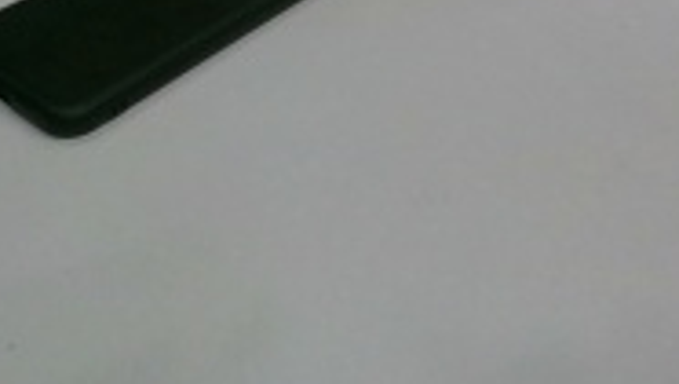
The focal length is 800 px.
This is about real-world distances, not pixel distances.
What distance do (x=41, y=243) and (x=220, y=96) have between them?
8.6 centimetres

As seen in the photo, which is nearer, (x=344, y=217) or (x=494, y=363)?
(x=494, y=363)

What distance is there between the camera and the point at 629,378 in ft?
0.71

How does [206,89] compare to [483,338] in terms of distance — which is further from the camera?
[206,89]

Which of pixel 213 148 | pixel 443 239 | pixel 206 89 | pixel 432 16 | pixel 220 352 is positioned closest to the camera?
pixel 220 352

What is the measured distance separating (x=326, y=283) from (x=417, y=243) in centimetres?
3.2

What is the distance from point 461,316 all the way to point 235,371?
0.06 metres

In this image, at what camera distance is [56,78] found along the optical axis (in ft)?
0.88

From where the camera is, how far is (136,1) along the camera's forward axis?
306mm

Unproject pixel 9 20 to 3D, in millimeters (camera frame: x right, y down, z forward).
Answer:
(-128, -66, 291)

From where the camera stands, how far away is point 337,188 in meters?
0.26

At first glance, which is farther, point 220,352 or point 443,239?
point 443,239

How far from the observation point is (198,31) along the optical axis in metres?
0.30

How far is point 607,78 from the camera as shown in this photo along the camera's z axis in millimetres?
311

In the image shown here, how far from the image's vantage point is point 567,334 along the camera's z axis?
223 mm

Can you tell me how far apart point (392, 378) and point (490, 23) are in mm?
177

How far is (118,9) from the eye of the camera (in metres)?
0.30

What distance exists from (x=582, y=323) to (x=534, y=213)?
0.134 feet

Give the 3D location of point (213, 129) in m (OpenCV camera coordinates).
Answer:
(-0.044, -0.022, 0.270)

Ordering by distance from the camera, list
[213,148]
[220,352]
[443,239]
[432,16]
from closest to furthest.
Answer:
[220,352], [443,239], [213,148], [432,16]

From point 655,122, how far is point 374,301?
0.14 meters

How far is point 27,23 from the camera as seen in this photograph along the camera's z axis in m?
0.29

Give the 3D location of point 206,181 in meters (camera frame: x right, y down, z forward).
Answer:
(-0.043, -0.004, 0.252)
